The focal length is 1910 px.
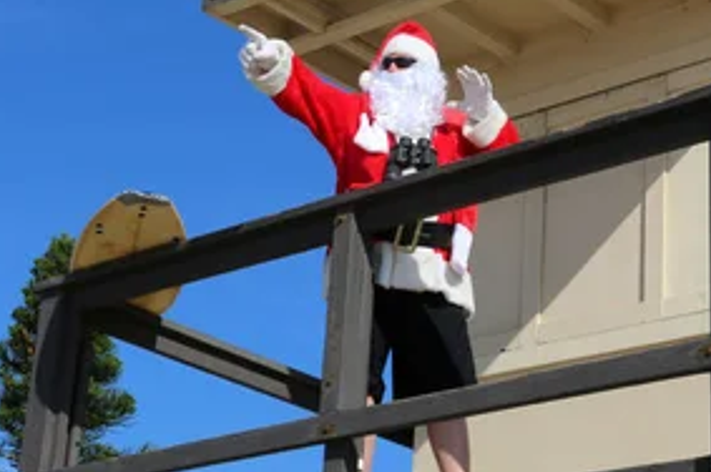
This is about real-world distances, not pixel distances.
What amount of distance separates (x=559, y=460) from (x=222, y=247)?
206cm

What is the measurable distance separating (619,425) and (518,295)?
0.84 m

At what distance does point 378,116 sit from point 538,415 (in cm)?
172

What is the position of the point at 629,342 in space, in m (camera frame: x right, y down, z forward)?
(1.10, 0.43, 7.64)

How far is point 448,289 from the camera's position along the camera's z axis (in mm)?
6327

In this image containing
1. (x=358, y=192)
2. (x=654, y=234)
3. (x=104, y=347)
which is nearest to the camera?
(x=358, y=192)

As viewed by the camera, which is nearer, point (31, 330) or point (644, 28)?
point (644, 28)

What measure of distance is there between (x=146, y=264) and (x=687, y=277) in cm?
228

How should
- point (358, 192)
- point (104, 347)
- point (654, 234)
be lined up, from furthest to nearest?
point (104, 347) > point (654, 234) > point (358, 192)

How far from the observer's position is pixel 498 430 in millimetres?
7950

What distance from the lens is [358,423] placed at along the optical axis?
5572 millimetres

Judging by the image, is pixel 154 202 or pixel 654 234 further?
pixel 654 234

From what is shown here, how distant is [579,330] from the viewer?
25.8ft

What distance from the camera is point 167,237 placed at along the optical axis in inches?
255

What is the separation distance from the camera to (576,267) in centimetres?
797

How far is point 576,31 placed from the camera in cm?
852

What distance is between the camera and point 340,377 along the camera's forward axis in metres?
5.72

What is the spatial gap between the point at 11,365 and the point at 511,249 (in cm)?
2089

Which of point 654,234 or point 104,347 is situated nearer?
point 654,234

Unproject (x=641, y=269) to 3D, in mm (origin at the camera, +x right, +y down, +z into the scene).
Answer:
(1161, 137, 7731)

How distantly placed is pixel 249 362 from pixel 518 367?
4.26 feet

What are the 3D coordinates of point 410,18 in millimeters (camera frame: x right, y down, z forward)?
(251, -987, 8627)

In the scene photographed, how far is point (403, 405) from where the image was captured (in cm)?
545
